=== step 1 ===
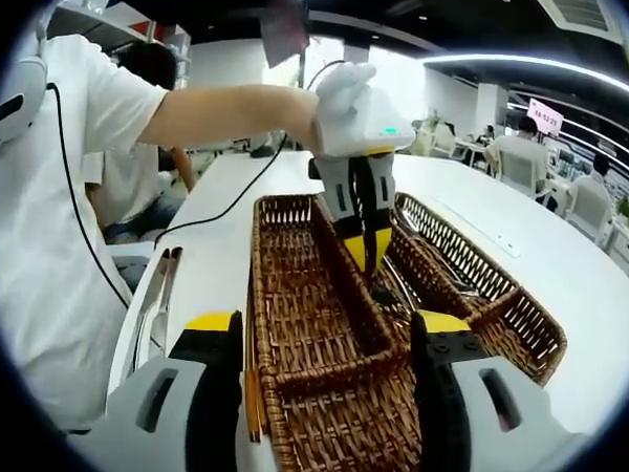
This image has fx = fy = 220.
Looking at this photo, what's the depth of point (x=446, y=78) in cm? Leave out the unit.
335.5
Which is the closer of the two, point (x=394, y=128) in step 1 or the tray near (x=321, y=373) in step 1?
tray near (x=321, y=373) in step 1
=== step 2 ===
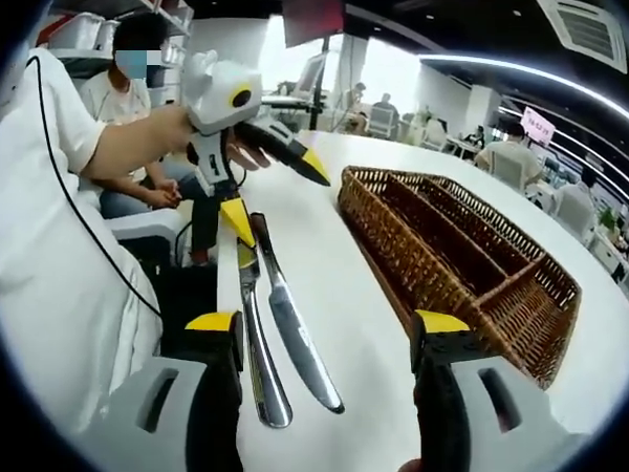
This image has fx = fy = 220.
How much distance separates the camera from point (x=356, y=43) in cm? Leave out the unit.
291.6
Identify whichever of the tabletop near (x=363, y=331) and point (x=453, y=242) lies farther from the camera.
point (x=453, y=242)
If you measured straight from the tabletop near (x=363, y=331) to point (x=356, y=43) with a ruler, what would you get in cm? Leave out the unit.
461.2
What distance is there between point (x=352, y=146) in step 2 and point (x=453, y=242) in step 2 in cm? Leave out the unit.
55.9
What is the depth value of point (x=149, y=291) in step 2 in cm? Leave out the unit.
22.2
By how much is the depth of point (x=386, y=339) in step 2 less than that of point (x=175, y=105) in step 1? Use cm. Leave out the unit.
4.9
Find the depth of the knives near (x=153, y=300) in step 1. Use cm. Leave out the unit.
19.2
